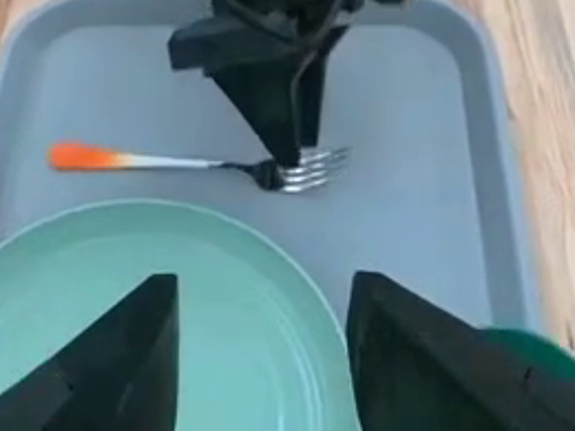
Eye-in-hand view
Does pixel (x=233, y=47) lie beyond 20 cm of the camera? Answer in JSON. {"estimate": true}
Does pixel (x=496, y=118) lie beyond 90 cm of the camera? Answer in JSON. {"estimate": false}
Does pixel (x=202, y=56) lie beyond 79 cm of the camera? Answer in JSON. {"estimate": false}
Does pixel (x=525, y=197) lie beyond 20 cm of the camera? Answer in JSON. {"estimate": true}
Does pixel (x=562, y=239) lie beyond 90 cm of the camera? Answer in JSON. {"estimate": false}
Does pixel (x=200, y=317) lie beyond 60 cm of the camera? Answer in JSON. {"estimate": false}
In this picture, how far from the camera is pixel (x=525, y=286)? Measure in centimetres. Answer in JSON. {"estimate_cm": 43.4}
